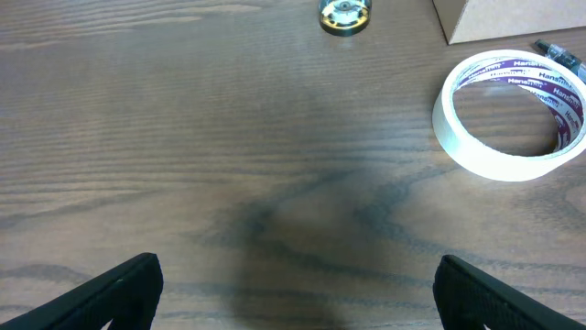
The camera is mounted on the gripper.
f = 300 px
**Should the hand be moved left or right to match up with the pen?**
Right

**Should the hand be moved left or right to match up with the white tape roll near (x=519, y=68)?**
Right

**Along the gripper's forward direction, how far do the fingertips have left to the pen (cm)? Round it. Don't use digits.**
Fifteen centimetres

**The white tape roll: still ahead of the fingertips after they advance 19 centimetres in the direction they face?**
Nope

